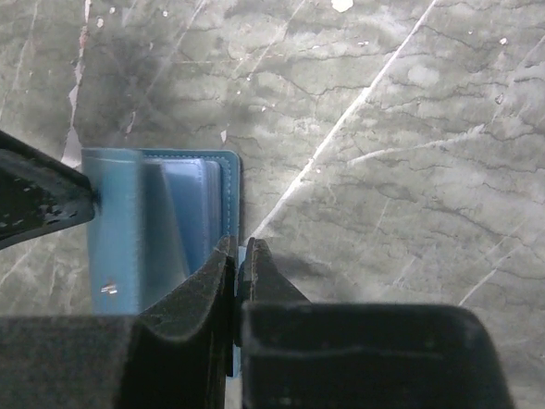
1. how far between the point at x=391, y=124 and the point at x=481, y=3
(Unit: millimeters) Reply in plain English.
Around 47 millimetres, point to point.
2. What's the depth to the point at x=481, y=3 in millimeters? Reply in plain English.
Somewhere near 130 millimetres.
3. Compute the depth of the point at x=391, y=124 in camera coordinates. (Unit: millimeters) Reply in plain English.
Around 146 millimetres.
